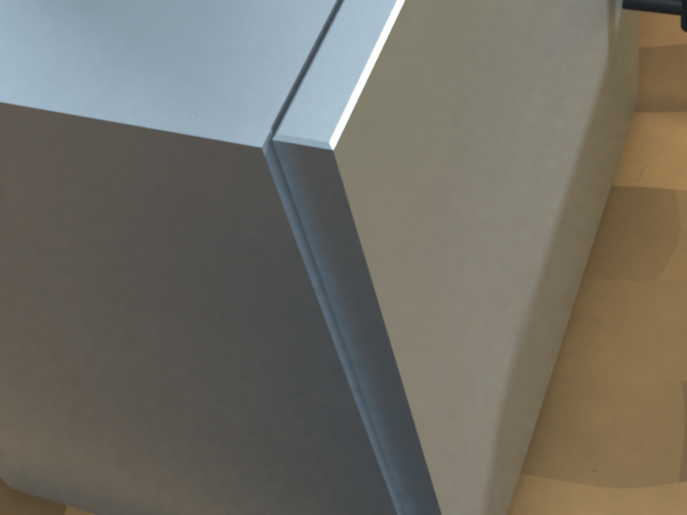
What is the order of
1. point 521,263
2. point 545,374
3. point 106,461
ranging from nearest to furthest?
point 521,263 → point 106,461 → point 545,374

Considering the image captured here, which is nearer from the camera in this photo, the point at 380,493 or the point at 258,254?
the point at 258,254

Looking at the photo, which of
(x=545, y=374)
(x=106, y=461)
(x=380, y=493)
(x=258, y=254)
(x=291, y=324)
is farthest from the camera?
(x=545, y=374)

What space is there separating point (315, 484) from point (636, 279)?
0.22 m

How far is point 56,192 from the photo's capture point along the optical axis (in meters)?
0.30

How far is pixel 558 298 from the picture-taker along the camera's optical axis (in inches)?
20.24

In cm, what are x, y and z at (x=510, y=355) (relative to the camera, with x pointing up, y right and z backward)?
(-3.7, 6.2, -44.5)

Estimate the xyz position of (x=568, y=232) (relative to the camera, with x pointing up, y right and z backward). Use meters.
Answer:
(0.011, 0.095, -0.505)

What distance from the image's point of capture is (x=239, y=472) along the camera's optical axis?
421 millimetres

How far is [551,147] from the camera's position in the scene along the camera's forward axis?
1.453 feet

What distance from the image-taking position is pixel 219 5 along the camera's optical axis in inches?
10.94

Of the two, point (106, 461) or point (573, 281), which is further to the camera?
point (573, 281)

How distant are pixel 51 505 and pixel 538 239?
10.10 inches

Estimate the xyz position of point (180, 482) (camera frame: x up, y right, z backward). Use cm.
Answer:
(-8.6, -6.2, -45.5)

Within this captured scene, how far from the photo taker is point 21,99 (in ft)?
0.89

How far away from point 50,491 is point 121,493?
5.5 cm

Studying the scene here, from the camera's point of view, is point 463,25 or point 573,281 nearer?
point 463,25

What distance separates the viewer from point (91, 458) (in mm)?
471

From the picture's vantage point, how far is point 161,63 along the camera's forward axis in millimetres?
270

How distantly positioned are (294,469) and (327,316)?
11.2 centimetres

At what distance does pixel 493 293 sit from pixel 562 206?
95 mm

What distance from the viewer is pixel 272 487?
1.383 feet

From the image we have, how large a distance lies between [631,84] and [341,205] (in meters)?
0.36
